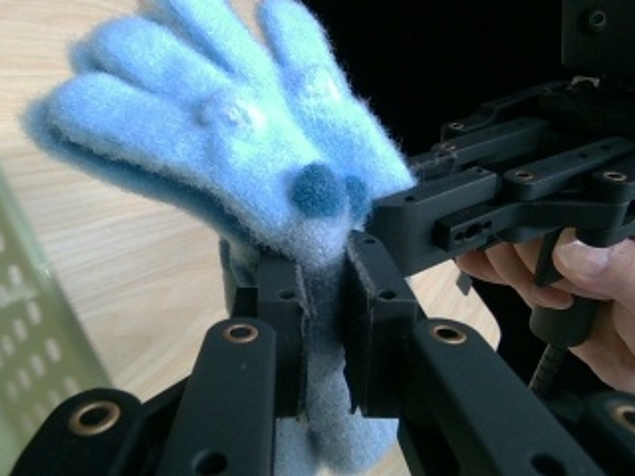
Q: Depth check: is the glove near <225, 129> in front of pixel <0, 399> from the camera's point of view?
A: Yes
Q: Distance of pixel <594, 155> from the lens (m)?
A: 0.141 metres
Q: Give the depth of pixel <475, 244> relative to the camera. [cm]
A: 13.5 centimetres
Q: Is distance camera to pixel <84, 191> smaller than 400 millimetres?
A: Yes
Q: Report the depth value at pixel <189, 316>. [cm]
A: 27.0 centimetres
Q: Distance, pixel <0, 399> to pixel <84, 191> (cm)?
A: 13.4 centimetres
